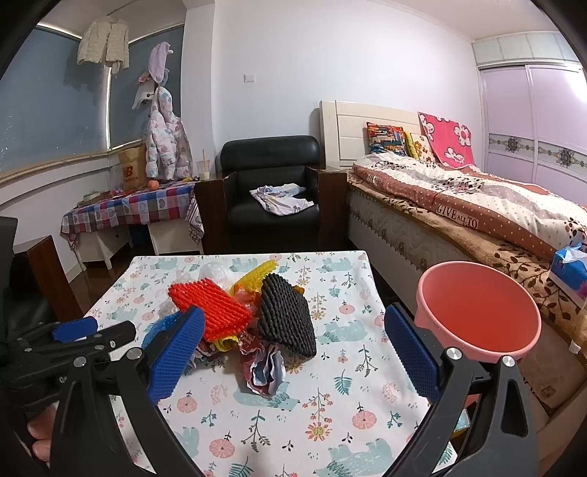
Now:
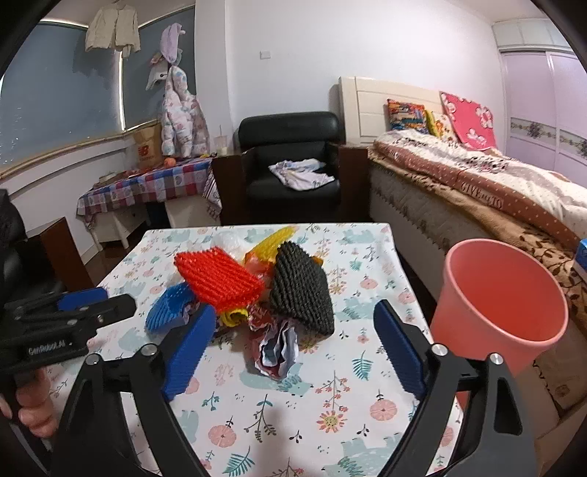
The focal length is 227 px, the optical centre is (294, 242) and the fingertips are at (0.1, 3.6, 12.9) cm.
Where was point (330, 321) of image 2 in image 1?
[312, 344]
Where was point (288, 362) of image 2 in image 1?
[276, 382]
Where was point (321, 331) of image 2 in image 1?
[305, 354]
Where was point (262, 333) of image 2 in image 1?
[252, 357]
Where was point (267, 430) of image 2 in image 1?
[262, 441]
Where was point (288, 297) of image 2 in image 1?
[275, 325]
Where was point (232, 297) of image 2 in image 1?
[224, 326]
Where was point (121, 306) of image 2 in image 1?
[125, 334]
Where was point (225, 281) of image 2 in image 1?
[217, 311]
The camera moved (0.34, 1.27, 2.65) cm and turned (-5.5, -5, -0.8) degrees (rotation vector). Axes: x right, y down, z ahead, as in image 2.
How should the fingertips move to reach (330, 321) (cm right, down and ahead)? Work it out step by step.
In image 1: (312, 344)
Lens distortion: small
Without the rotation = (312, 344) rotated by (5.5, 5, 0.8) degrees = (330, 320)
Disparity in y = 320 - 321 = -1 px, too small to triangulate
Depth ≈ 21.0 cm
Right of the camera ≈ 3.4 cm
Down from the camera ≈ 7.8 cm
From the fingertips = (right, down, depth) - fingertips = (3.4, 7.8, 21.0) - (0.1, 3.6, 12.9) = (3.3, 4.2, 8.1) cm
Would the fingertips close on that exact spot? no
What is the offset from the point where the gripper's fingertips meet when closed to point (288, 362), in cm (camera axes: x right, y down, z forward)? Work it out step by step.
In image 1: (276, 382)
Lens distortion: too large to triangulate
Depth ≈ 17.1 cm
Right of the camera ≈ -0.5 cm
Down from the camera ≈ 10.1 cm
From the fingertips = (right, down, depth) - fingertips = (-0.5, 10.1, 17.1) - (0.1, 3.6, 12.9) = (-0.6, 6.5, 4.2) cm
Would the fingertips close on that exact spot? no
